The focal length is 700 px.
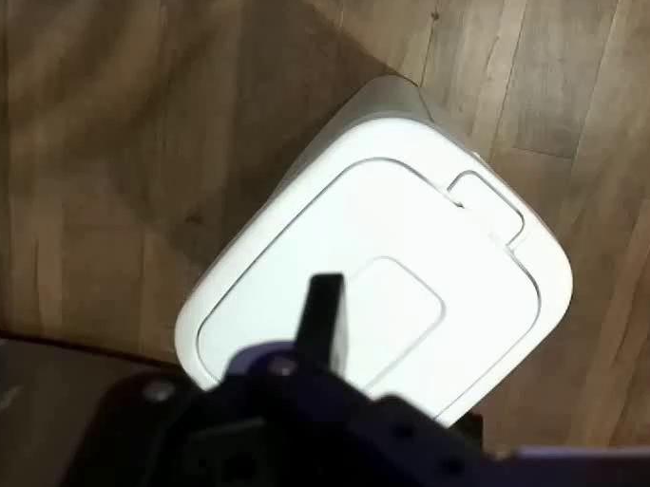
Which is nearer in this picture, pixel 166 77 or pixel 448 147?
pixel 448 147

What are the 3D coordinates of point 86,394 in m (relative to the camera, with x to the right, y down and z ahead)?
(-0.419, 0.269, 1.307)

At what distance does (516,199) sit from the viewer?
2.217 feet

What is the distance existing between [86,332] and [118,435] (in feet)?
4.62

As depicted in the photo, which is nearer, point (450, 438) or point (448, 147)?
point (450, 438)

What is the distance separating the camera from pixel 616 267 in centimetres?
128.7

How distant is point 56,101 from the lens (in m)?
1.27

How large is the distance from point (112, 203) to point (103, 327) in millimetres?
258

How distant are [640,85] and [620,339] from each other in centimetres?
50.2

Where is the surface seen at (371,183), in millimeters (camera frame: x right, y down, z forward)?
(46, -59, 681)

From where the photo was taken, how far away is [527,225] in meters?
0.68

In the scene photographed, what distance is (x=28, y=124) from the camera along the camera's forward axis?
1288mm

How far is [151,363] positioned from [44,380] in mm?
191

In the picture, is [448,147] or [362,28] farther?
[362,28]

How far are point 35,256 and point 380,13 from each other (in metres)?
0.78

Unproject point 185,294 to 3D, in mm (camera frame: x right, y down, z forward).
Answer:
(-264, 99, 1386)

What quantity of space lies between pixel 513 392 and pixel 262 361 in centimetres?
137.9

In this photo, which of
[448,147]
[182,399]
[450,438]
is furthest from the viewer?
[448,147]

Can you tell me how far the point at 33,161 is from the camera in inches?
51.66

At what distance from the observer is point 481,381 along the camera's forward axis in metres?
0.73

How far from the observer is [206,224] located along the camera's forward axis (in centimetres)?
133.2

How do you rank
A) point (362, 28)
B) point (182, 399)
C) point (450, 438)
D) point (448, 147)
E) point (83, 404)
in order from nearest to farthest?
point (450, 438), point (182, 399), point (448, 147), point (362, 28), point (83, 404)

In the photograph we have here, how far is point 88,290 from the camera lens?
1.40 meters
